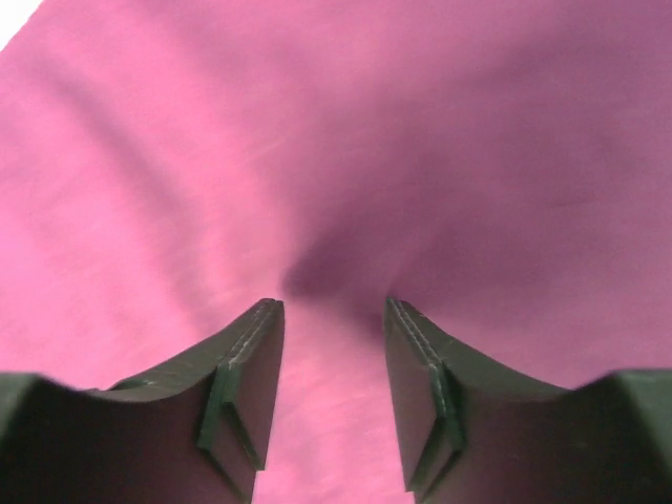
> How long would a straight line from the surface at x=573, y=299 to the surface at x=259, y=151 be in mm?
119
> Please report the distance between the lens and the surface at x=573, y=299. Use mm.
140
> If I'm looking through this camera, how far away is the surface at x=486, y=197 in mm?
133
